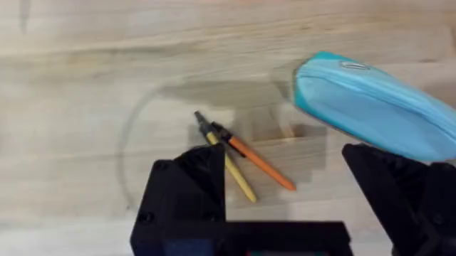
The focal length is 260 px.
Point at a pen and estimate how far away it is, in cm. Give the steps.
Position in the image: (229, 138)
Endpoints: (212, 124), (295, 189)
Apparent span = √((295 − 212)² + (189 − 124)²) = 105 px
True span ≈ 14.3 cm
Distance = focal length × true span / apparent span = 260 × 14.3 / 105 = 35.4 cm
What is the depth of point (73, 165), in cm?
34.8
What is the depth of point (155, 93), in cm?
34.6
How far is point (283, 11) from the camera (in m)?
0.345
